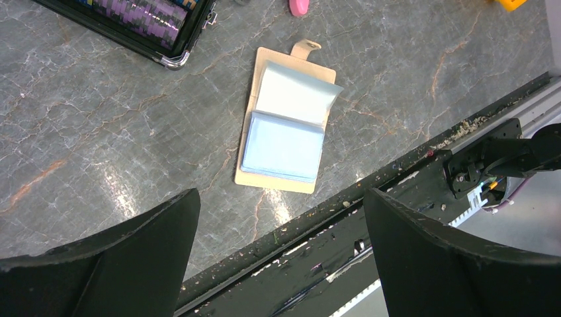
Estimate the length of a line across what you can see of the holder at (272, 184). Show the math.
Real size ≈ 10.3 cm
Edges: (246, 107), (327, 122)
Apparent size = √((327 − 246)² + (122 − 107)²) = 82 px
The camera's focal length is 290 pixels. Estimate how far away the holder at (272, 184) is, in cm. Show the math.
Depth = focal length × real size ÷ apparent size = 290 × 10.3 ÷ 82 = 36.4 cm
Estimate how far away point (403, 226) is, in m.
0.10
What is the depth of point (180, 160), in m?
0.30
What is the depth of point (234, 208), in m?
0.33
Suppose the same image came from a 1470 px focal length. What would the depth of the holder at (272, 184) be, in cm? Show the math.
Depth = focal length × real size ÷ apparent size = 1470 × 10.3 ÷ 82 = 184.6 cm
